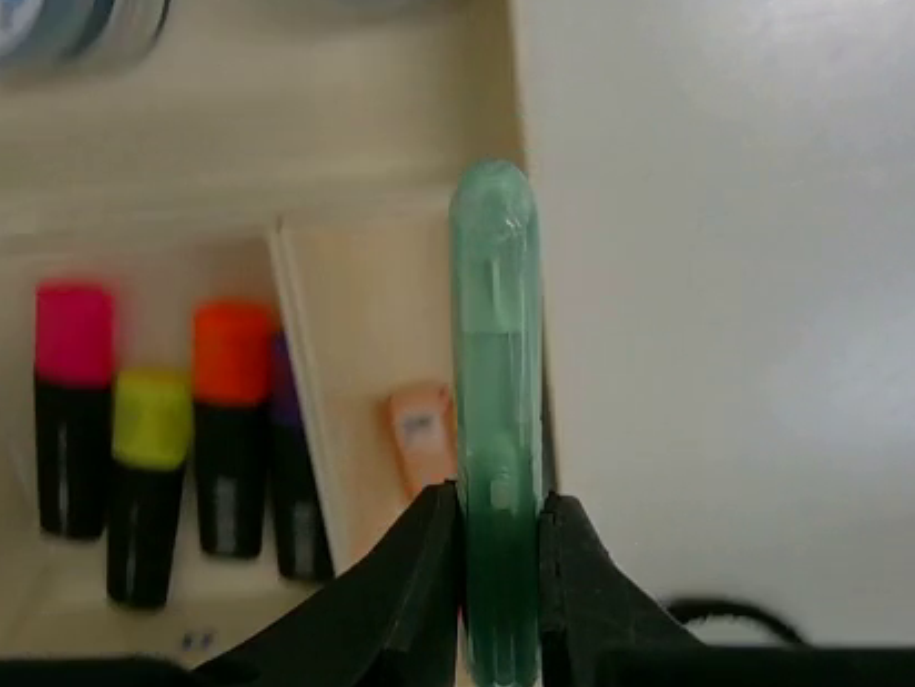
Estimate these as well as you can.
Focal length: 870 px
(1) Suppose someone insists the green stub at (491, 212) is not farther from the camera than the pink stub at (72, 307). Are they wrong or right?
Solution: Right
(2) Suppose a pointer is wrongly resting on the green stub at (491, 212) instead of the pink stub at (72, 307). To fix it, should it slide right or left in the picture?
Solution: Left
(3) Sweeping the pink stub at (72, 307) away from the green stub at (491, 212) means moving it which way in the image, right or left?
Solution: Left
